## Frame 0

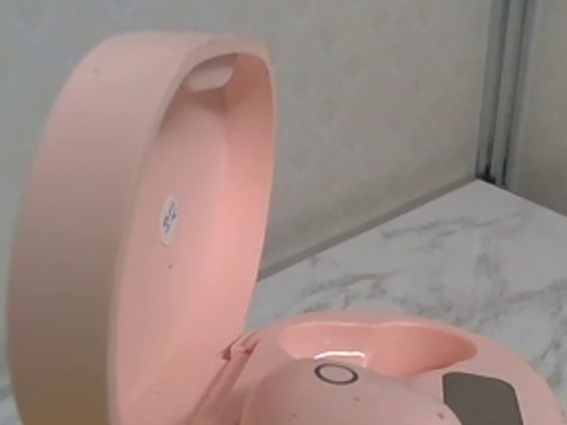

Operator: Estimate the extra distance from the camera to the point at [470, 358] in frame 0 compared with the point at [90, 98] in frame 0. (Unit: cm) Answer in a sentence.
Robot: It's 2.7 cm deeper.
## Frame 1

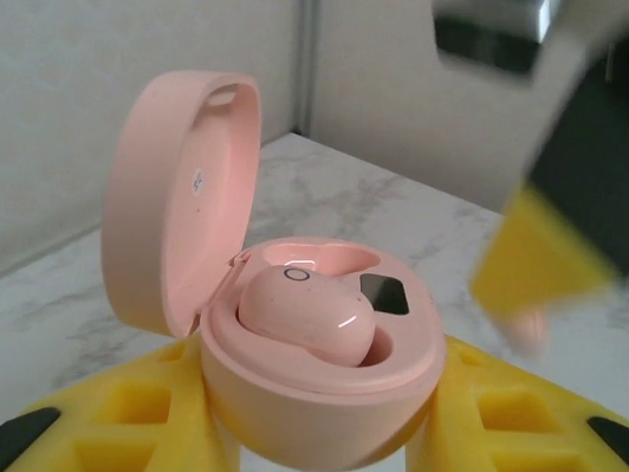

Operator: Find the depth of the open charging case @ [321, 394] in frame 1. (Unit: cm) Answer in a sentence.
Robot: That's 5.9 cm.
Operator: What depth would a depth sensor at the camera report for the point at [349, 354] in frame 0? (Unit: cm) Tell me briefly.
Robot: About 9.9 cm.
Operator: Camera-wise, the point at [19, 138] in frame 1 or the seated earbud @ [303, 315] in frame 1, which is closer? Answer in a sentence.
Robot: The seated earbud @ [303, 315] in frame 1 is in front.
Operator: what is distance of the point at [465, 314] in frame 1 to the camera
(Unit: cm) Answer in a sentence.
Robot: The point at [465, 314] in frame 1 sits about 51.8 cm away.
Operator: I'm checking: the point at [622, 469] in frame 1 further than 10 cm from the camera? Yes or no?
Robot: No
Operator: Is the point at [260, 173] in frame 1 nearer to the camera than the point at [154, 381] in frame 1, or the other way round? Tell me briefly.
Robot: The point at [154, 381] in frame 1, I think.
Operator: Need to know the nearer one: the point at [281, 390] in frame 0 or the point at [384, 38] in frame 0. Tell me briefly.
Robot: Should be the point at [281, 390] in frame 0.
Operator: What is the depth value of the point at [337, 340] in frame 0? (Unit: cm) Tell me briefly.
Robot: Looks like 9.9 cm.
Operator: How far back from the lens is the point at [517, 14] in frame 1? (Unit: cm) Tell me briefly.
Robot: 14.8 cm, roughly.
